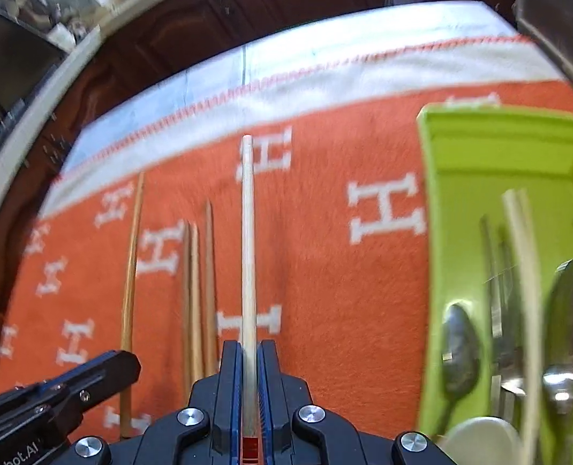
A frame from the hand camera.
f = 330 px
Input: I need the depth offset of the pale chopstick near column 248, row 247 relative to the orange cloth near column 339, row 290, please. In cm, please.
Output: Approximately -3.5 centimeters.
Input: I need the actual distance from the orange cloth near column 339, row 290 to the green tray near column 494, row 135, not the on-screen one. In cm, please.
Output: Approximately 13.2 centimeters.
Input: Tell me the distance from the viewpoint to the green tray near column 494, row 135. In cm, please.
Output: Approximately 15.9 centimeters.
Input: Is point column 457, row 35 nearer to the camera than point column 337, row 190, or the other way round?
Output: Point column 337, row 190.
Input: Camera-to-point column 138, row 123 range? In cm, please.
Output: Approximately 39.8 centimeters.
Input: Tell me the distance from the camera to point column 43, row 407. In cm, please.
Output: Approximately 8.4 centimeters.
